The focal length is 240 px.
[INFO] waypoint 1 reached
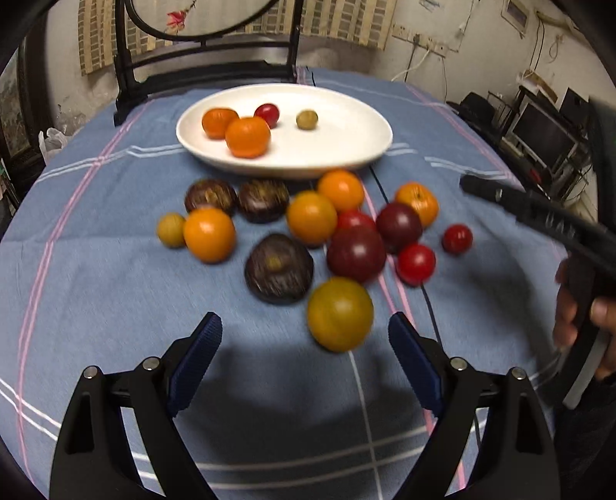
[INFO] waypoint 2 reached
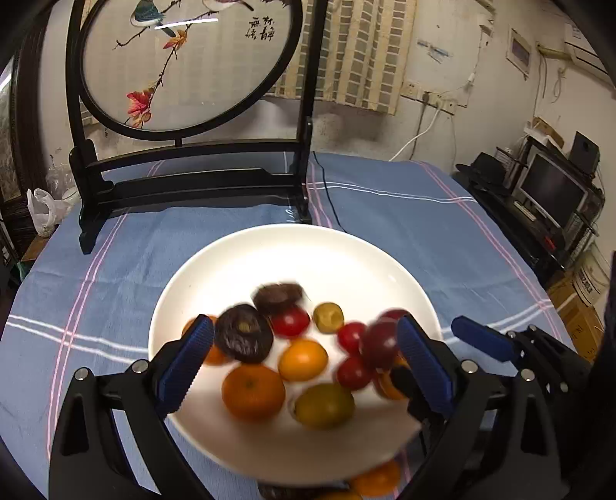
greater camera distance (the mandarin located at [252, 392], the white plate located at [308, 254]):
white plate
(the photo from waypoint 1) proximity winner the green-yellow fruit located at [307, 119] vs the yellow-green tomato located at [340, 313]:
yellow-green tomato
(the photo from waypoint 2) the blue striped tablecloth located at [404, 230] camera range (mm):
356
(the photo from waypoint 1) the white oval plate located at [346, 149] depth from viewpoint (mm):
250
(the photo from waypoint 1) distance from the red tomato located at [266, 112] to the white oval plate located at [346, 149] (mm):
103
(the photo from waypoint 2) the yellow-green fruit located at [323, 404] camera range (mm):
131
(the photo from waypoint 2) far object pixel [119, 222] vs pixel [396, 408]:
pixel [119, 222]
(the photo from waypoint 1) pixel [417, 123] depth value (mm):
372
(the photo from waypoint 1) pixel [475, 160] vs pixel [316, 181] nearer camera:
pixel [316, 181]
